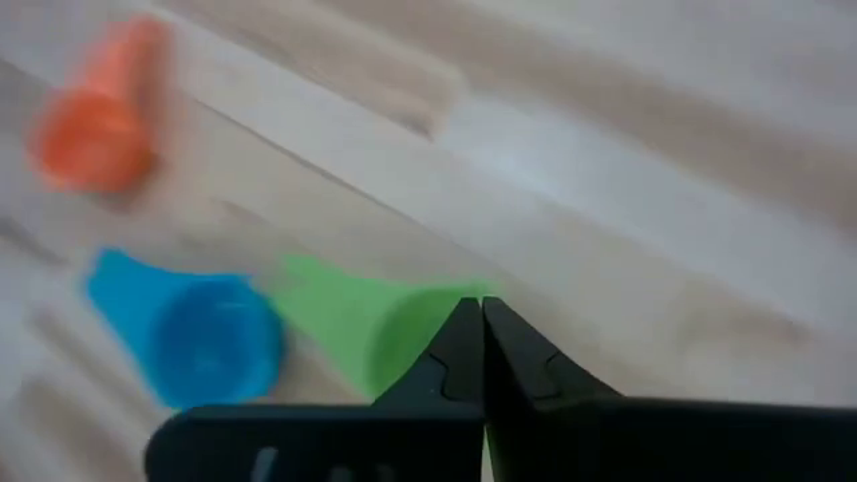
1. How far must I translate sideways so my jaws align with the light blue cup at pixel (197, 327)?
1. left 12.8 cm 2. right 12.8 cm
1. left 12.8 cm
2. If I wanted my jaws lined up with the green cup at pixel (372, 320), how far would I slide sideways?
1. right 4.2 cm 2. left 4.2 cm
2. left 4.2 cm
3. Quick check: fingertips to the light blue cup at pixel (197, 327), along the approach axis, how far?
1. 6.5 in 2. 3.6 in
2. 3.6 in
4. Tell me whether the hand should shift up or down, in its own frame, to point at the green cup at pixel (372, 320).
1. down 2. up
1. down
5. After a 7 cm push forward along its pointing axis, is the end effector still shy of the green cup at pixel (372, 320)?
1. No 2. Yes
2. Yes
